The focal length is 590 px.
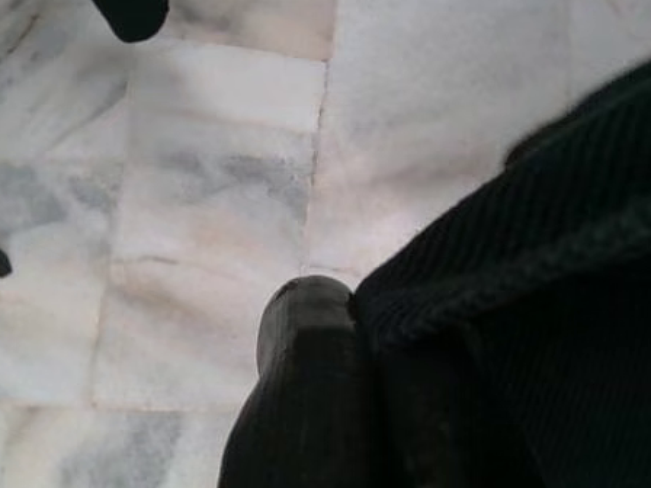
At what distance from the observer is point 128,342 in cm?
76.7

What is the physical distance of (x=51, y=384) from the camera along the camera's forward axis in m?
0.769

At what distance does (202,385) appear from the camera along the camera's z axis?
2.424 feet

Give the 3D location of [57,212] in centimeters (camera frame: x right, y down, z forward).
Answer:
(-38.4, -4.4, 83.7)

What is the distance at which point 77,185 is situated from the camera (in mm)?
845

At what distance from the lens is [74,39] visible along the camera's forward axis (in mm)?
922

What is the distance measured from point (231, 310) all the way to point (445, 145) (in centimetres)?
35.0

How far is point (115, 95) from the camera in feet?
2.885

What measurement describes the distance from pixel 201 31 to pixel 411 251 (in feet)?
2.941

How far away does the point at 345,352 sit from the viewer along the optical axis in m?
0.064

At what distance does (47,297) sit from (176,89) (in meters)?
0.349

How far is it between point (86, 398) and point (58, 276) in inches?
6.93

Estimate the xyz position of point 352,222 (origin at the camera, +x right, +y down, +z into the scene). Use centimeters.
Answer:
(3.5, -2.7, 76.6)

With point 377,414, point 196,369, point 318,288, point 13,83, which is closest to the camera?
point 377,414

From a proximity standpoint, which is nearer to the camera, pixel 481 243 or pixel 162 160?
pixel 481 243

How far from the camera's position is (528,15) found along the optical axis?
812 millimetres

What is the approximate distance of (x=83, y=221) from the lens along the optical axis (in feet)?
2.712

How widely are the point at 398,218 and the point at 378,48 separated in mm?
250

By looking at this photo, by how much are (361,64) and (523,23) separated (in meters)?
0.225

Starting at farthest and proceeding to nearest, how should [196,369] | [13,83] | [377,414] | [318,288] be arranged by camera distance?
[13,83] > [196,369] > [318,288] > [377,414]

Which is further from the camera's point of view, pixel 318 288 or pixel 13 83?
pixel 13 83

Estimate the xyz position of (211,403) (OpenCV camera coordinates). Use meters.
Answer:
(-0.143, 0.201, 0.732)

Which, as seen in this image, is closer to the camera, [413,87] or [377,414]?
[377,414]
